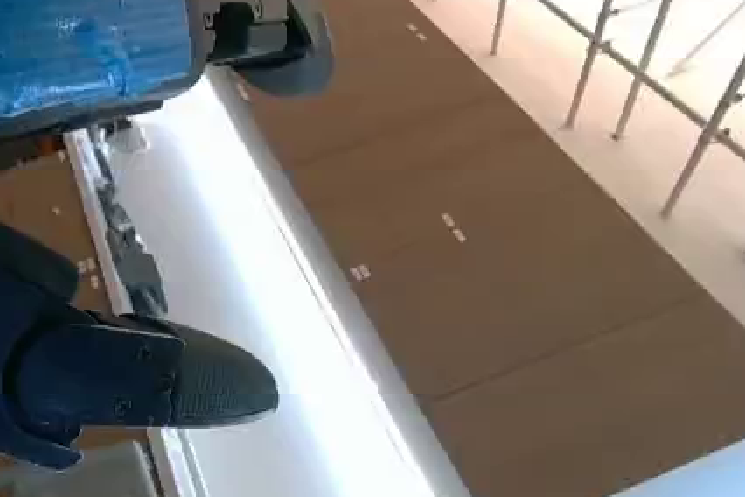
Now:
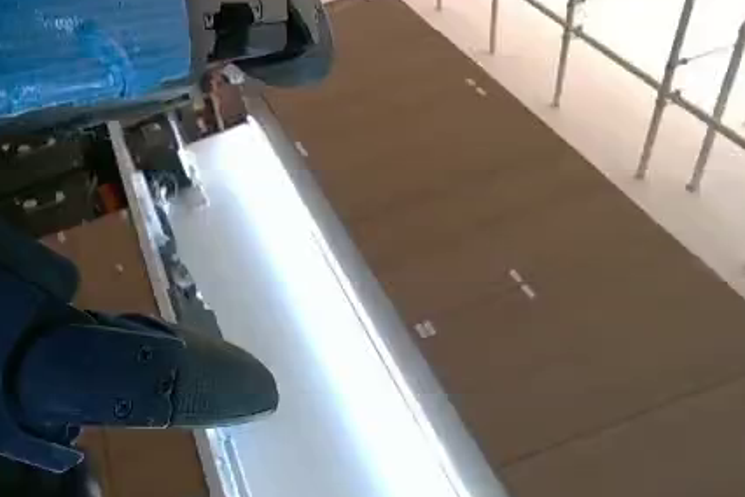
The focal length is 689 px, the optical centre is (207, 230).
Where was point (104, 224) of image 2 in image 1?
[40, 166]
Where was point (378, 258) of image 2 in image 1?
[316, 202]
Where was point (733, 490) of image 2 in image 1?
[635, 420]
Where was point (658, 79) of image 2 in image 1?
[590, 29]
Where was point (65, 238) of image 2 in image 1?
[0, 180]
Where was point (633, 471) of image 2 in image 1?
[549, 405]
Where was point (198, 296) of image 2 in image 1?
[137, 240]
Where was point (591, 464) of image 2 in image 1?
[511, 399]
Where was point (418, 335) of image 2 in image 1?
[354, 278]
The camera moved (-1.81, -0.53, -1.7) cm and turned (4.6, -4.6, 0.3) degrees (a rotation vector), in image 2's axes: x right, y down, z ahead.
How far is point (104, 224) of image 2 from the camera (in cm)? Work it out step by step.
Match in image 1: (40, 166)
Lens distortion: small
With the camera's turn undone = (40, 166) rotated by (-4.6, 4.6, -0.3) degrees = (98, 223)
Parallax in x = 98 - 104 = -6 px, too small to triangulate
Depth by eye: about 275.9 cm
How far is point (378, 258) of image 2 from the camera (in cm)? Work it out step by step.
Match in image 1: (316, 202)
Lens distortion: small
With the camera's turn undone = (316, 202) rotated by (-4.6, 4.6, -0.3) degrees = (374, 257)
Parallax in x = 374 - 378 = -4 px, too small to triangulate
Depth by eye: about 248.3 cm
